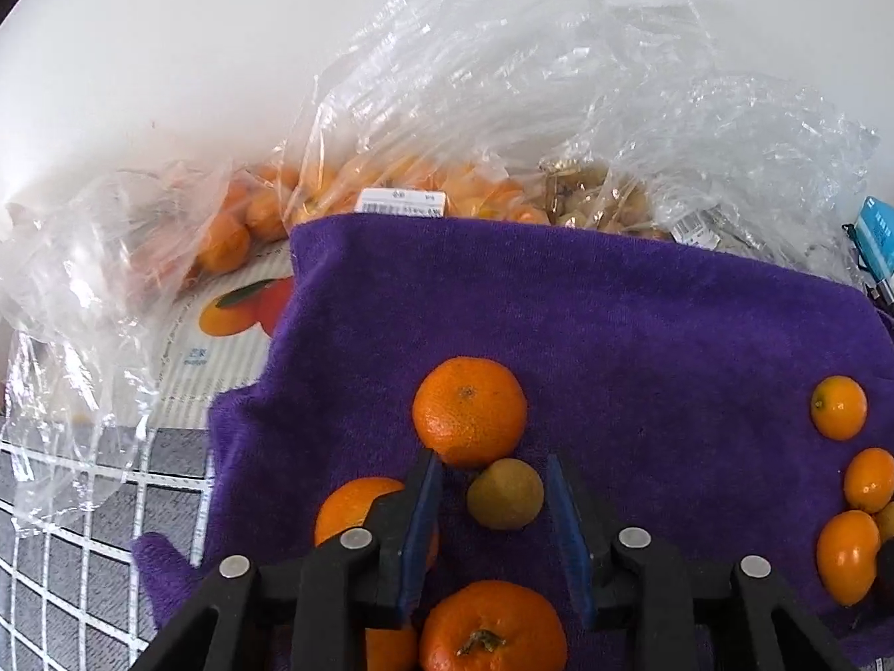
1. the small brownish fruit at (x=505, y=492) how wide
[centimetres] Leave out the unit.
2.7
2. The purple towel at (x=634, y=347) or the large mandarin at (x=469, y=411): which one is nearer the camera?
large mandarin
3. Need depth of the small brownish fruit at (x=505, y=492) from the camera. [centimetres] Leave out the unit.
12.9
